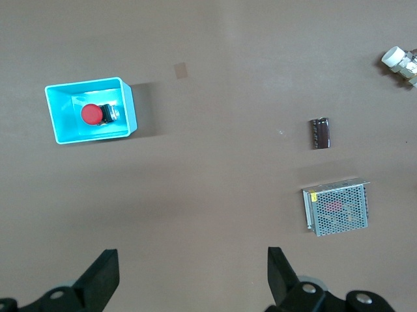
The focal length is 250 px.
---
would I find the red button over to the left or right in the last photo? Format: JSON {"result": "left"}
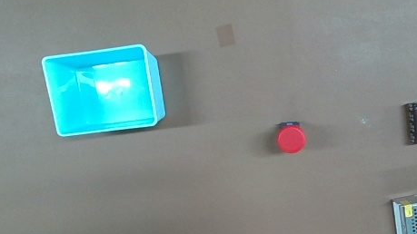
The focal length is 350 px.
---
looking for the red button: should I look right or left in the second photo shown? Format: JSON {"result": "right"}
